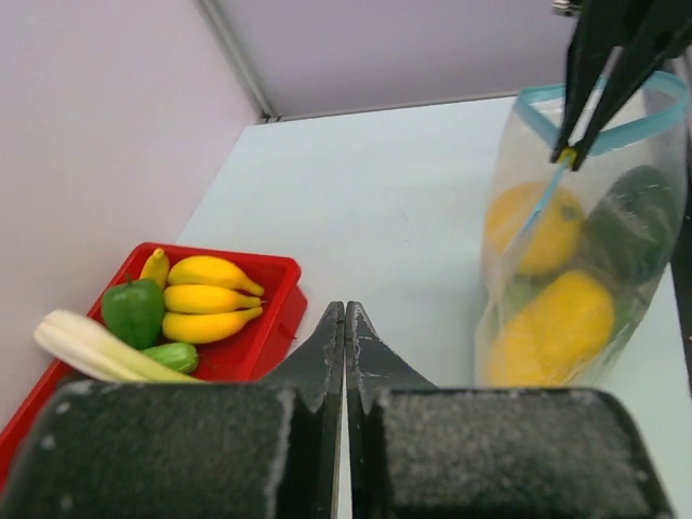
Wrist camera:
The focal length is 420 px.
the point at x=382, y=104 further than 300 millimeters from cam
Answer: yep
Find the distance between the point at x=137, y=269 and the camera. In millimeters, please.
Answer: 612 millimeters, roughly.
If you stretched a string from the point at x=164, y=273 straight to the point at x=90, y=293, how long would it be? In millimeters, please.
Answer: Roughly 109 millimeters.
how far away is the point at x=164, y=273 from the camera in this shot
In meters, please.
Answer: Looks like 0.592 meters.
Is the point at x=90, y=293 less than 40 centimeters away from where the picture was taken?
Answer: nope
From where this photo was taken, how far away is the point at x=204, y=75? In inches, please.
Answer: The depth is 30.8 inches.
